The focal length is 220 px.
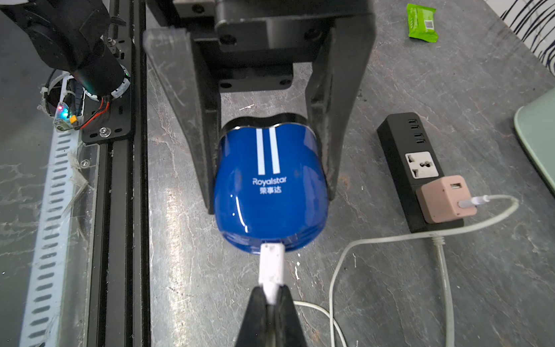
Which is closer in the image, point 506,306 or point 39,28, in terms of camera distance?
point 39,28

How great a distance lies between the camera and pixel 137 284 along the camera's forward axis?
0.851ft

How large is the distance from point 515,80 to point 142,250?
64.7 centimetres

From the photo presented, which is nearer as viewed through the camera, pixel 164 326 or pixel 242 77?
pixel 242 77

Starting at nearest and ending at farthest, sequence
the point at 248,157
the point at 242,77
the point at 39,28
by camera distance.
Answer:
the point at 248,157
the point at 242,77
the point at 39,28

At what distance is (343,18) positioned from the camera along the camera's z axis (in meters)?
0.094

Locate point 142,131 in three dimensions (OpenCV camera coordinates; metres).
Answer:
(-0.210, -0.061, 0.338)

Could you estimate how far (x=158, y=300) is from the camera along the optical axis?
255mm

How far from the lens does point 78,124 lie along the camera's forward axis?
315 mm

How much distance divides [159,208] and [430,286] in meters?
0.350

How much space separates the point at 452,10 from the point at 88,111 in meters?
0.701

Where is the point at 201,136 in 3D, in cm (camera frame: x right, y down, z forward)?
(-3.5, -1.6, 10.1)

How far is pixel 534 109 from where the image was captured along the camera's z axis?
0.325 meters

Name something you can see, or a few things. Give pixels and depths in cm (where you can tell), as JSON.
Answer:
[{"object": "shaver", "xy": [269, 184], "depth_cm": 9.7}, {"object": "pale-pink adapter", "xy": [444, 198], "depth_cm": 24.1}, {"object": "white cable plug", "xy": [272, 264]}, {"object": "black power strip", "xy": [402, 149], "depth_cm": 30.7}]

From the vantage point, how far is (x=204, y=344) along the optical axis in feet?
0.796

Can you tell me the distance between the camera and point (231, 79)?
138 millimetres

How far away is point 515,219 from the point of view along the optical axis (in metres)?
0.310

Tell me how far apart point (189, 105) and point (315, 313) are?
0.253 metres
